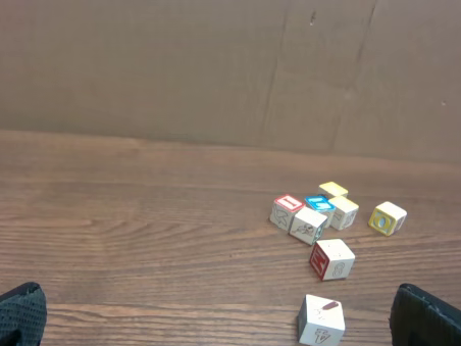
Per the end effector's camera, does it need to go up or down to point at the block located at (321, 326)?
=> down
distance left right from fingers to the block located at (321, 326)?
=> right by 9 cm
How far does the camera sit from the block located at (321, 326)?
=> approx. 26 cm
